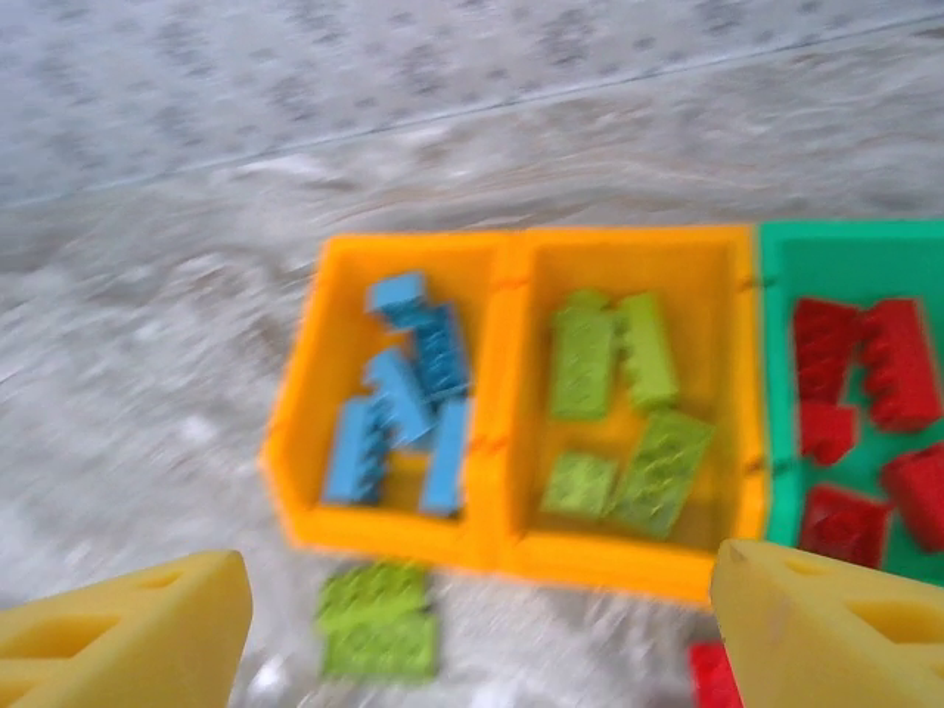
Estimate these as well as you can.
Looking from the camera, where would a wedge on the blue lego seen at (440, 500) stop it from drifting sideways into the lime green plastic brick seen at (654, 487), left or right? Answer: right
Viewed from the camera, which direction does the lime green lego seen at (584, 338) move if it trades places with the blue lego seen at (440, 500): right or left? Answer: left
Which side of the image, left or right, is nearer to the lime green plastic brick seen at (654, 487)? Answer: right
